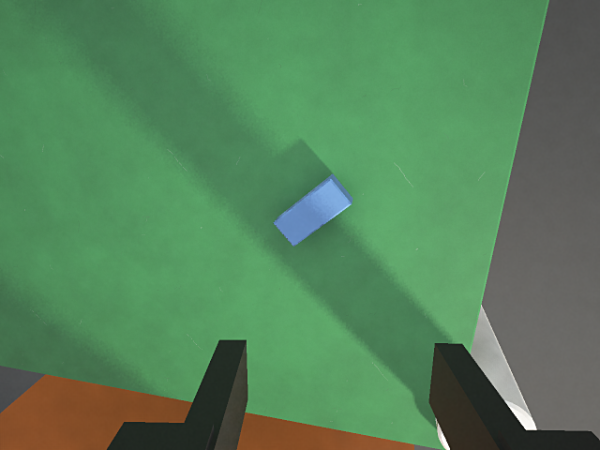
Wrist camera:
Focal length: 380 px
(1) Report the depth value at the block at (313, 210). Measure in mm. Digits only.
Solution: 323
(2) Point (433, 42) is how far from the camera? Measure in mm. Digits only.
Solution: 279
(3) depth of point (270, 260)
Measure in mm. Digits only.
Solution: 371
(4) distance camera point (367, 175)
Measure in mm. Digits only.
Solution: 323
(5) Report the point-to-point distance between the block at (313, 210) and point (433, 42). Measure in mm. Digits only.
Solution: 157
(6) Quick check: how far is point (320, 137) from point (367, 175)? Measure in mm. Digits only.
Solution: 52
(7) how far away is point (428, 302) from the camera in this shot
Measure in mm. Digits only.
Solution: 352
